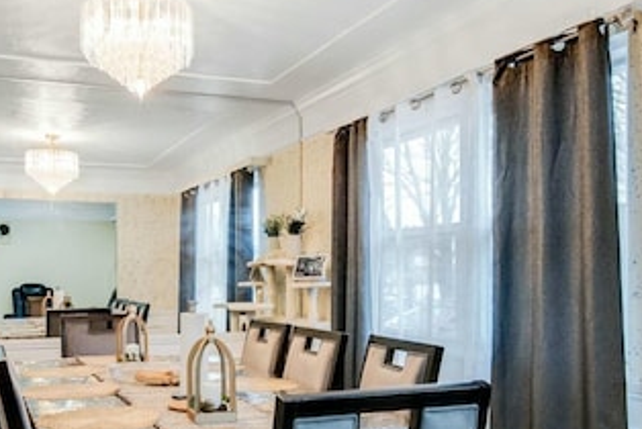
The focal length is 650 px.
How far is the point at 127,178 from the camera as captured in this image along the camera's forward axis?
5.66m

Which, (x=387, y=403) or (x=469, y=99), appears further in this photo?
(x=469, y=99)

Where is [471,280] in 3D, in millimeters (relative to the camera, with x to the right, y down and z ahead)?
(687, 320, 3147)

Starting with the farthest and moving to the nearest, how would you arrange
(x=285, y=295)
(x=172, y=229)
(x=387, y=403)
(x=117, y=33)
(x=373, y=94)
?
1. (x=172, y=229)
2. (x=285, y=295)
3. (x=373, y=94)
4. (x=117, y=33)
5. (x=387, y=403)

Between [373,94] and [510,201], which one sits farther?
[373,94]

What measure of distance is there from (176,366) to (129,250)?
8.40ft

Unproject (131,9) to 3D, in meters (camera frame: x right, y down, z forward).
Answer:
(-0.72, -0.77, 2.46)

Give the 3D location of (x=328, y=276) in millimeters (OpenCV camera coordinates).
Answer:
(33, 405, 4179)

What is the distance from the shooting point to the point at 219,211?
216 inches

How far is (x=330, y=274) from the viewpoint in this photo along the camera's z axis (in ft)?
13.6

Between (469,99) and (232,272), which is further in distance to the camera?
(232,272)

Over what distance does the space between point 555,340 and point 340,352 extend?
82 cm

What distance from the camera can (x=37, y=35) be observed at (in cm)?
329

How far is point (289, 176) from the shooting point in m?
4.82

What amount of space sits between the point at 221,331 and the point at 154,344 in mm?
641

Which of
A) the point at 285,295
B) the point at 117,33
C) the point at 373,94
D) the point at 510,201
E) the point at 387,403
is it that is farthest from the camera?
the point at 285,295

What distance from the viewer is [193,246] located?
5.50 metres

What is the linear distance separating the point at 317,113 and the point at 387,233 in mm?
1203

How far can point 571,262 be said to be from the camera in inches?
103

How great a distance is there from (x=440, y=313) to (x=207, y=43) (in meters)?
1.87

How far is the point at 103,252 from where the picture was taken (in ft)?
17.4

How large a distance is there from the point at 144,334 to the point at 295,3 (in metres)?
1.76

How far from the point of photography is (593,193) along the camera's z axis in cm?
252
